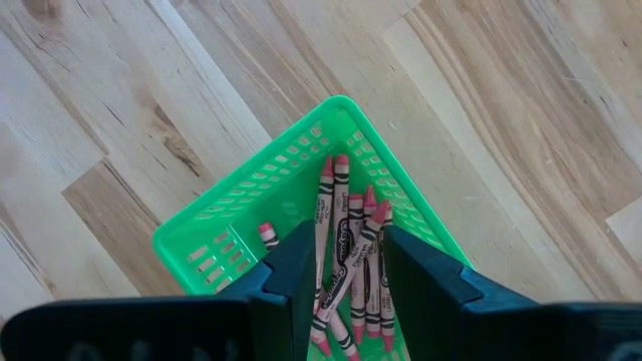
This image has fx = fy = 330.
**How far do the fingertips need to slide left or right to match up with the green bin near x=251, y=217, in cm?**
5.8 centimetres to the left.

**Moving forward 4 centimetres along where it's aimed, does the hand stay short of the green bin near x=251, y=217?**
Yes.

